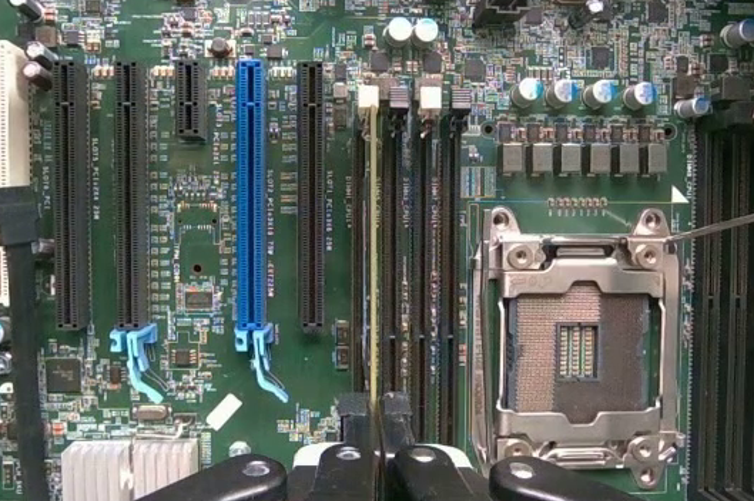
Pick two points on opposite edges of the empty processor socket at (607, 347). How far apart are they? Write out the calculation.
Physical size ≈ 7.2 cm
Edge pixels: (485, 347), (677, 347)
Apparent size = 677 − 485 = 192 px
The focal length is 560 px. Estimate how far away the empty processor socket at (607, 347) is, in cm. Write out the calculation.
Distance from the camera = focal length × physical size ÷ apparent size = 560 × 7.2 ÷ 192 = 21.0 cm
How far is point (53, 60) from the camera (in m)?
0.186
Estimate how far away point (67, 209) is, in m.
0.190
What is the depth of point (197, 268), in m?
0.198
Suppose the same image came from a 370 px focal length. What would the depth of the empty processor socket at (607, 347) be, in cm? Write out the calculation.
Distance from the camera = focal length × physical size ÷ apparent size = 370 × 7.2 ÷ 192 = 13.9 cm
